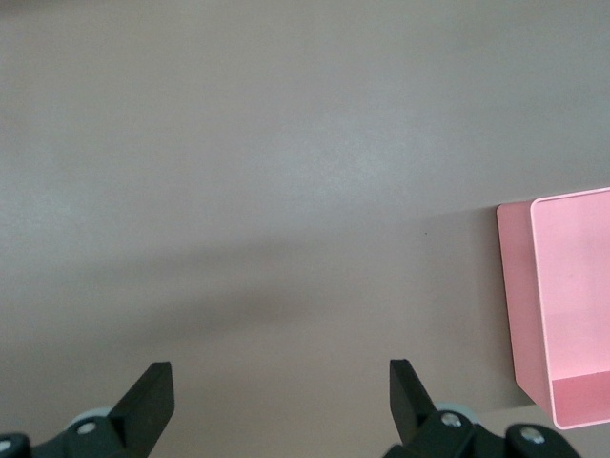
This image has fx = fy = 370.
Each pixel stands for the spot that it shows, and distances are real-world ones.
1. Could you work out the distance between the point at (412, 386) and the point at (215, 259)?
approximately 476 millimetres
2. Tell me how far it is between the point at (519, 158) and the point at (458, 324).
approximately 276 millimetres
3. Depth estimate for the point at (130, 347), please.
approximately 574 millimetres
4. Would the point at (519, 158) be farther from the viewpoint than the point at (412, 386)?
yes
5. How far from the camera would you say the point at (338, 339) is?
approximately 582 millimetres
